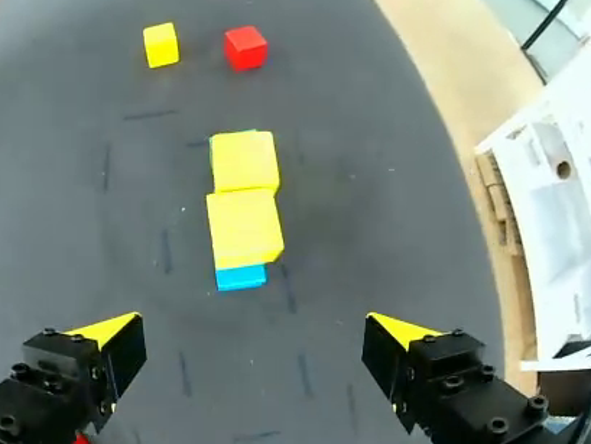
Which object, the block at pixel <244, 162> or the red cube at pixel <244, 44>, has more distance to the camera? The red cube
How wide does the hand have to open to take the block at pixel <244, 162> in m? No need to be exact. Around 0.03 metres
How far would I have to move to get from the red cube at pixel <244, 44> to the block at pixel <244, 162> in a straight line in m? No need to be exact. Around 0.17 metres
